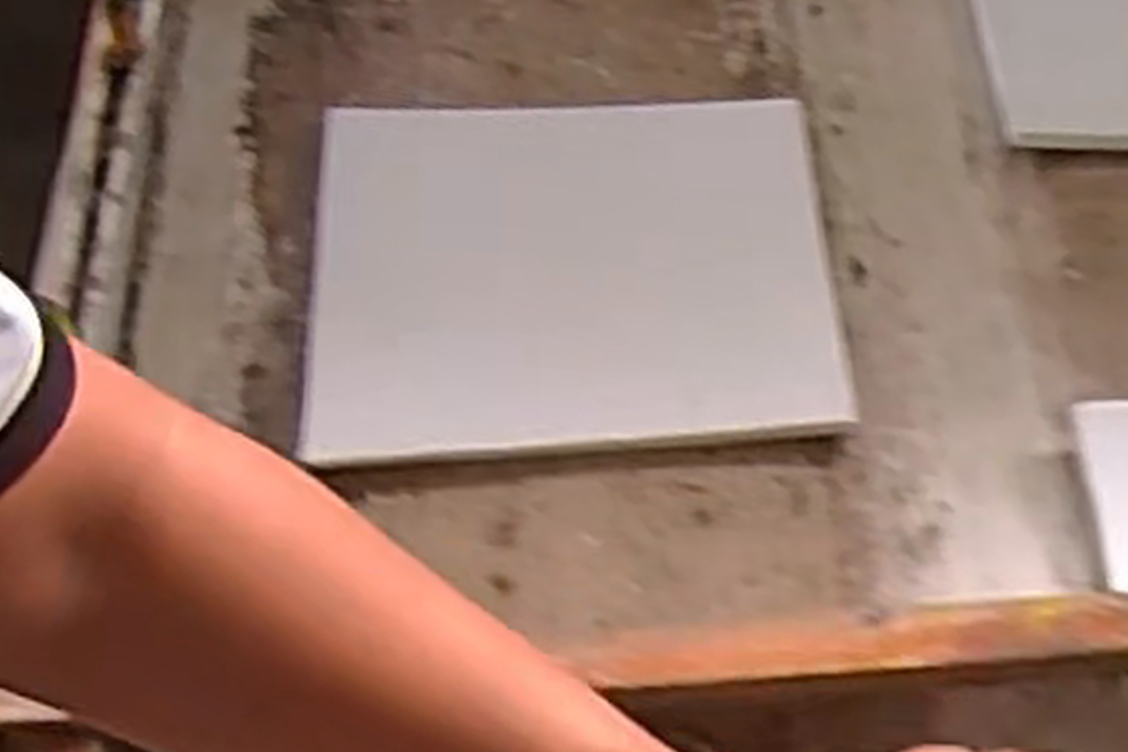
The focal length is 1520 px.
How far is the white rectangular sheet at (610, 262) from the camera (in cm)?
81.5
